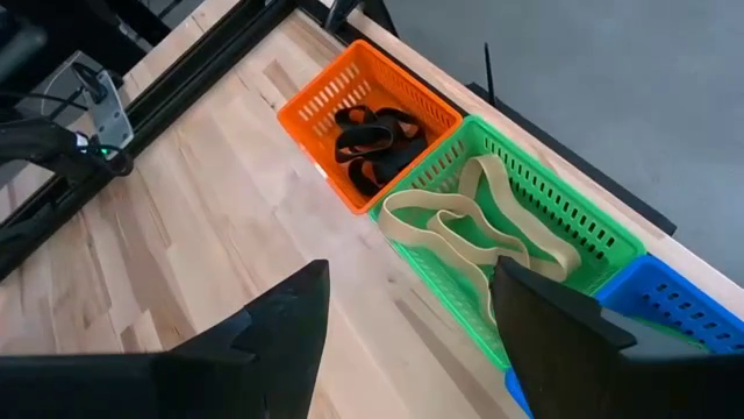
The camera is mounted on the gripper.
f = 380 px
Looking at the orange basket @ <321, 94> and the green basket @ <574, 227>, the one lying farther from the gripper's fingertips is the orange basket.
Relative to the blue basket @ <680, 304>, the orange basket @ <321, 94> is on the left in the image.
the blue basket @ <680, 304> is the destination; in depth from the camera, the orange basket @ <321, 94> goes closer
